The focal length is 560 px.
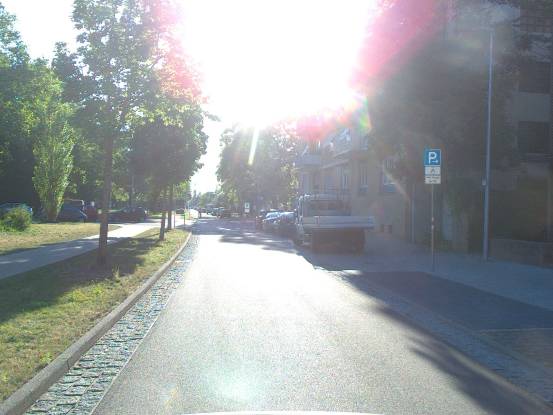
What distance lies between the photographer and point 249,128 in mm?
72830

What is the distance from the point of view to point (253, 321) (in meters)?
7.65

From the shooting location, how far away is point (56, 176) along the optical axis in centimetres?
3484

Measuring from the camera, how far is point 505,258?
60.3ft

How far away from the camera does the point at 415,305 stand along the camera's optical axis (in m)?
9.48

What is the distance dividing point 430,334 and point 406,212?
20.3 metres

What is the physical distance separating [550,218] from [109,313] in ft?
55.5

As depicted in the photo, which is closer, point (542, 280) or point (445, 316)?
point (445, 316)

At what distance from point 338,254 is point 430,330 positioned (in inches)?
510

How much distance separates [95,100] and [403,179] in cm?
1866

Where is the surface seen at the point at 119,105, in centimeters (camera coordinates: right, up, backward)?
(-334, 205, -1175)

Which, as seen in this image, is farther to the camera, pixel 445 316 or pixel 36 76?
pixel 36 76

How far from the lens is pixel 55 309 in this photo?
7.70m

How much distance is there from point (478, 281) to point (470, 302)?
10.1ft

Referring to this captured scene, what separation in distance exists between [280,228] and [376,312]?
24424 millimetres

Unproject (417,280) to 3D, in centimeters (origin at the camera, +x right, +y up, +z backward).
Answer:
(321, -159, -1284)

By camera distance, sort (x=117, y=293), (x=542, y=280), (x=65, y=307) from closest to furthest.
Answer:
(x=65, y=307), (x=117, y=293), (x=542, y=280)

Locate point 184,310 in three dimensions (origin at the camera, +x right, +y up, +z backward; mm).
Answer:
(-1356, -1444, -8229)

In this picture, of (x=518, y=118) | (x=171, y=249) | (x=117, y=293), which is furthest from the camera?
(x=518, y=118)

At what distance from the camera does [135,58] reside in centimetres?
1117

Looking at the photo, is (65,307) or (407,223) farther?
(407,223)

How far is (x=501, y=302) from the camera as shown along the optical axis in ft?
32.2

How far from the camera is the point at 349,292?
35.3ft
